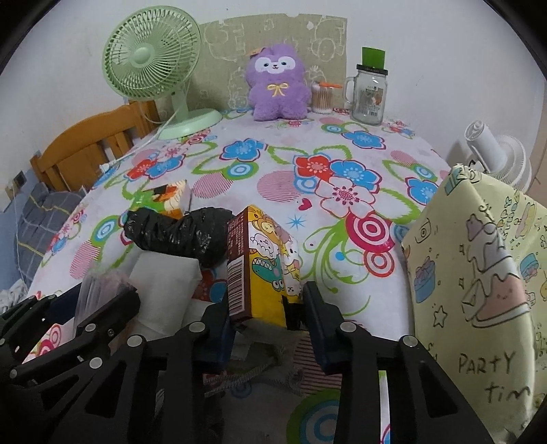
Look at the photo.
1. The point at (304, 185): more than 14 centimetres from the lens or not? Yes or no?
Yes.
2. hey which is further back, the point at (110, 196) or the cartoon-printed carton seen at (263, 263)
The point at (110, 196).
3. depth of the point at (315, 193)
(Unit: centimeters)
23.0 centimetres.
4. how far is the cartoon-printed carton seen at (263, 263) from the point at (181, 108) in real life
(Unit: centimeters)
48.4 centimetres.
5. Work out how far the point at (210, 132) is from the point at (315, 193). (Unit: centimeters)
29.4 centimetres.
6. Depth reading at the point at (240, 57), in centimeters?
40.4 centimetres.
